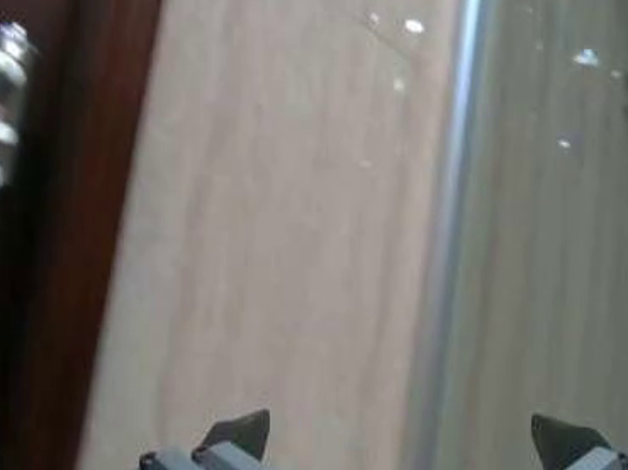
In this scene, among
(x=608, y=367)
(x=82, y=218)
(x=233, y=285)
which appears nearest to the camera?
(x=82, y=218)

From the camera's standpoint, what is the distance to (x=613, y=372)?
47.39 inches

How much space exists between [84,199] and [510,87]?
2.271ft

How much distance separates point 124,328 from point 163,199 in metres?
0.112

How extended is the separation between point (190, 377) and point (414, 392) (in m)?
0.333

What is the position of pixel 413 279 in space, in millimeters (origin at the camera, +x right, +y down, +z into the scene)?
(149, 50, 820)

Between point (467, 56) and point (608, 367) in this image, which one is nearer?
point (467, 56)

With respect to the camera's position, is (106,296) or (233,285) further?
(233,285)

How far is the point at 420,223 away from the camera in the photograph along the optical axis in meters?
0.835

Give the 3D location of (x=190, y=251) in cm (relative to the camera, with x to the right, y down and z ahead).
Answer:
(-13.8, 1.5, 64.3)

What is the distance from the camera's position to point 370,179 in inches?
31.03

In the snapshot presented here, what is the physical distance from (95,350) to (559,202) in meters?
0.858

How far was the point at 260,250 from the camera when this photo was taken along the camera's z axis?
2.262 ft

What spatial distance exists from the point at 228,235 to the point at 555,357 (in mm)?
707

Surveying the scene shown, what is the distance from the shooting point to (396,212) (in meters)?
0.811

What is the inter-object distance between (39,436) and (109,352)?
3.32 inches

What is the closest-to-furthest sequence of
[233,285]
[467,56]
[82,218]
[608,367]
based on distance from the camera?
[82,218]
[233,285]
[467,56]
[608,367]

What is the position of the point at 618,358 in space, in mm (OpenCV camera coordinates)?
(711, 218, 1221)

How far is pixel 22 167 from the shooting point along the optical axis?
62.2 cm

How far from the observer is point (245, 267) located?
0.677m

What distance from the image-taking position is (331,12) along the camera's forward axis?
76.3cm

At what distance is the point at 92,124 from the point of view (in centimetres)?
57.7

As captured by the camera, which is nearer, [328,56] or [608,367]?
[328,56]
